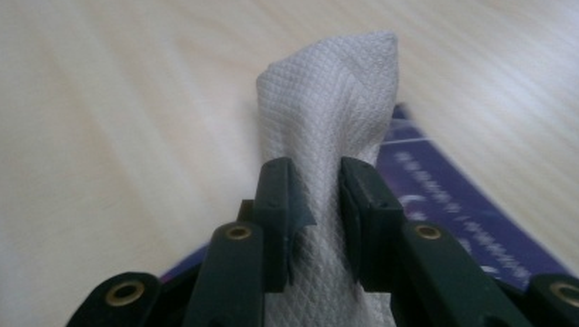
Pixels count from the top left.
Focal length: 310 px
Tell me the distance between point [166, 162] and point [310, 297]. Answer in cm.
8 centimeters
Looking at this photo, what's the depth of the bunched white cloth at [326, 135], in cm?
10 centimeters
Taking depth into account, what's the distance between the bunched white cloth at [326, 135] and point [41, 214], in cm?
11 centimeters
